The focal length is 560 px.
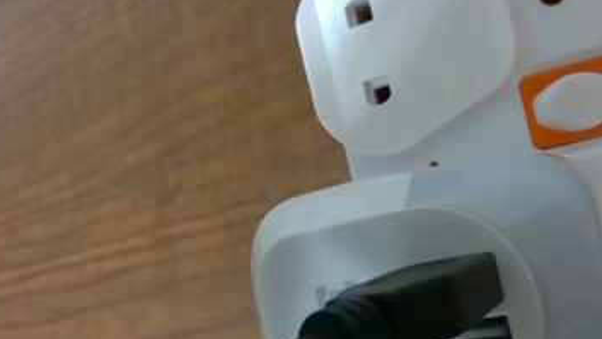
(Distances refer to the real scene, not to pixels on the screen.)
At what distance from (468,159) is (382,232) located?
0.113 ft

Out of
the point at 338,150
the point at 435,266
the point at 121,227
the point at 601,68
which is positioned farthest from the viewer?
the point at 121,227

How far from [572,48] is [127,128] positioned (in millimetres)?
151

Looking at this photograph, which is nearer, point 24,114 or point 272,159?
point 272,159

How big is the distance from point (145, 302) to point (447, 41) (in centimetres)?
14.4

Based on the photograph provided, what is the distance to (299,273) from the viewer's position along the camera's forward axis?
9.9 centimetres

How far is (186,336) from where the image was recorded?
193 millimetres

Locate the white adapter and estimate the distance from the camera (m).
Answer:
[573, 295], 0.077 m

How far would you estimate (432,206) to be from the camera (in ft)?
0.283

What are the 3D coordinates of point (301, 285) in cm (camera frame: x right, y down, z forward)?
(0.0, 2.1, 9.9)

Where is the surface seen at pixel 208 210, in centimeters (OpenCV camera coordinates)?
(-3.0, 1.4, 18.6)

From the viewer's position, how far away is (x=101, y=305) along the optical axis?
214 mm

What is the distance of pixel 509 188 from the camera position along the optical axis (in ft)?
0.277

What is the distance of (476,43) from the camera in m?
0.111

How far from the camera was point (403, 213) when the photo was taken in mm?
88

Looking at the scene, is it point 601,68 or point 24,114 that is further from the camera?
point 24,114

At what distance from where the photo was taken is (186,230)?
19.1cm

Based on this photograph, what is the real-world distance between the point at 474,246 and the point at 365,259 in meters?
0.019
